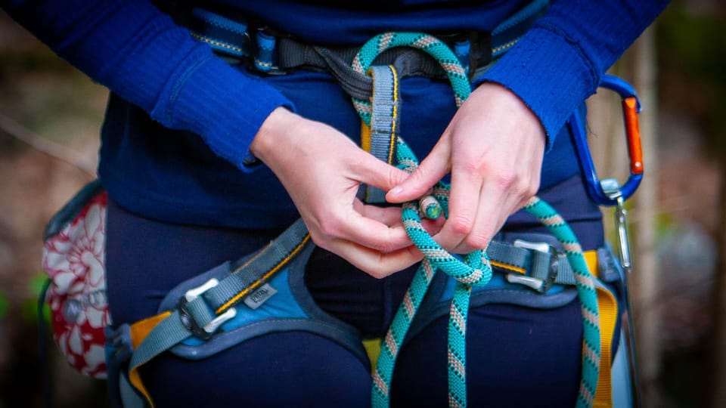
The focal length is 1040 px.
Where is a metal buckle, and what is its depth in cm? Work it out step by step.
Location: (190, 319)
Edges: (193, 288), (210, 337)
Apparent size = √((210 - 193)² + (337 - 288)²) = 52 px
True size ≈ 3.7 cm
Depth = focal length · true size / apparent size = 1040 · 3.7 / 52 = 74.0 cm
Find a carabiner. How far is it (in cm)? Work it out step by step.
Location: (629, 136)
Edges: (603, 204), (620, 78)
Apparent size = √((620 - 603)² + (204 - 78)²) = 127 px
True size ≈ 9.6 cm
Depth = focal length · true size / apparent size = 1040 · 9.6 / 127 = 78.6 cm
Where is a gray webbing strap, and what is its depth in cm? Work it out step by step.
Location: (218, 296)
Edges: (128, 366), (305, 230)
Apparent size = √((305 - 128)² + (366 - 230)²) = 223 px
True size ≈ 15.9 cm
Depth = focal length · true size / apparent size = 1040 · 15.9 / 223 = 74.2 cm
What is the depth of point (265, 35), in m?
0.74
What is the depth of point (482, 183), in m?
0.66
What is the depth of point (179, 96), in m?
0.70
